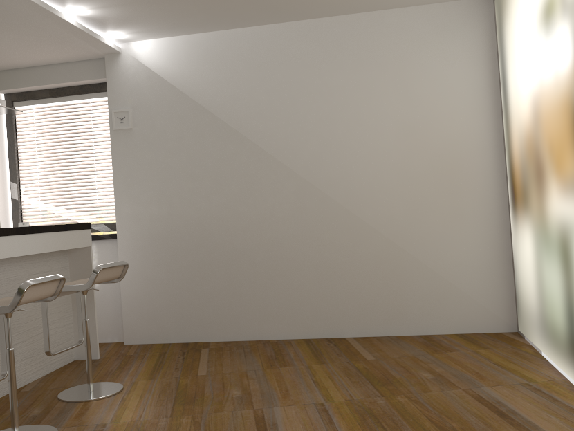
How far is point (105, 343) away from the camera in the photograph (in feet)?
18.7

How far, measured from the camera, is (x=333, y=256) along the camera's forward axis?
528 cm

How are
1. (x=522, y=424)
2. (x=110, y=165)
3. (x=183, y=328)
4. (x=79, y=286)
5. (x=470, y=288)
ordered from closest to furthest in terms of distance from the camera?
(x=522, y=424), (x=79, y=286), (x=470, y=288), (x=183, y=328), (x=110, y=165)

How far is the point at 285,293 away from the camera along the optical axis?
17.6 feet

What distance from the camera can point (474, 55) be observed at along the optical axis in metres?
5.08

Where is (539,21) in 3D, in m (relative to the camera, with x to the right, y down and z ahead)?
(1.49, -1.15, 3.66)

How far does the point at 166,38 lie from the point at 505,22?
2862 mm

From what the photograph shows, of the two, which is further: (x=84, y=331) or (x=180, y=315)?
(x=180, y=315)

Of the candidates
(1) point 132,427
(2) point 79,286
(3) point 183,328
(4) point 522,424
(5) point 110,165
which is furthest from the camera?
(5) point 110,165

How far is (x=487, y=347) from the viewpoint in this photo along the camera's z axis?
460cm

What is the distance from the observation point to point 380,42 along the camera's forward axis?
5.19m

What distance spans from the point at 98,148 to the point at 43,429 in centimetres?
321

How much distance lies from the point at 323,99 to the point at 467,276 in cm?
191

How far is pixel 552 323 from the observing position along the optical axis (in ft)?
12.7

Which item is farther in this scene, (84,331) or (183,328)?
(183,328)

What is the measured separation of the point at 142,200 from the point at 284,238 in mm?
1353

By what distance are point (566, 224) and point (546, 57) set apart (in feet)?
3.18

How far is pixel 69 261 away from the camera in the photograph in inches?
200

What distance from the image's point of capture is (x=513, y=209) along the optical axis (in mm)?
4773

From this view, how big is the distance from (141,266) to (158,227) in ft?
1.29

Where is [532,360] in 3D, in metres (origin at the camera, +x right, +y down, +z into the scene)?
(1.64, 0.97, 4.16)

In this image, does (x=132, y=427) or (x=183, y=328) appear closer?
(x=132, y=427)

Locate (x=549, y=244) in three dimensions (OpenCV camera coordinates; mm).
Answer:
(1608, 178, 3808)
